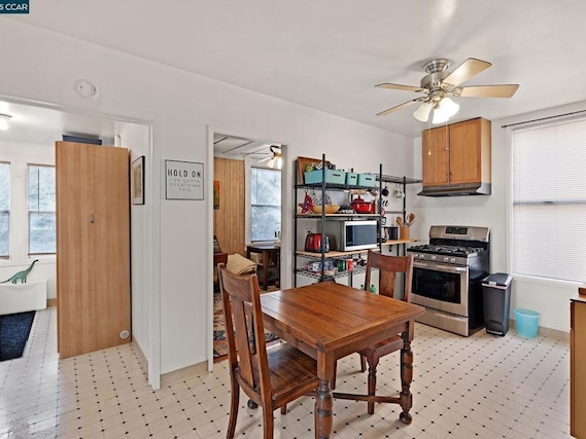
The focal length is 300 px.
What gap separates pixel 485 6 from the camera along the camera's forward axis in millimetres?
1652

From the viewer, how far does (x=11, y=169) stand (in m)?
4.40

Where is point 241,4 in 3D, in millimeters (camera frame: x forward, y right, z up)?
(1727, -290, 1218)

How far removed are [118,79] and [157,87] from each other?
262 mm

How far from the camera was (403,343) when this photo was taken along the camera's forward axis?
77.2 inches

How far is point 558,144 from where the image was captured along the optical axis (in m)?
3.26

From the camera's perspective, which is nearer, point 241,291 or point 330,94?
point 241,291

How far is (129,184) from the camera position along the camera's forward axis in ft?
11.0

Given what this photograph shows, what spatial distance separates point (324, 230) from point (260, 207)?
3354 mm

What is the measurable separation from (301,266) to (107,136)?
3255 millimetres

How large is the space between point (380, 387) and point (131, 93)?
9.84 feet

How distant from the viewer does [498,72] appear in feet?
7.95

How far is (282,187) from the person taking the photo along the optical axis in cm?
328

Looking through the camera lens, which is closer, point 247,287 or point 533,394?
point 247,287

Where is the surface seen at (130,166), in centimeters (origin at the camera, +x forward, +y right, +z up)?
(333, -175, 58)

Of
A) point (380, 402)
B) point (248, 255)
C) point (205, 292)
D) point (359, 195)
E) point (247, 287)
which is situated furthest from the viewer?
point (248, 255)

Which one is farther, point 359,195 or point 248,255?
point 248,255

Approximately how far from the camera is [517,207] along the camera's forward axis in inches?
142

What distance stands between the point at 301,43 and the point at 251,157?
13.3ft

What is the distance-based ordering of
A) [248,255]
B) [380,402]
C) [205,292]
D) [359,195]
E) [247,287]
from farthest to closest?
1. [248,255]
2. [359,195]
3. [205,292]
4. [380,402]
5. [247,287]

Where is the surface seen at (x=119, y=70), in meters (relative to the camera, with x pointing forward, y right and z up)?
(2.28, -1.27, 1.10)

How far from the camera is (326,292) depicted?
7.53 feet

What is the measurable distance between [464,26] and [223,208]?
4.71 m
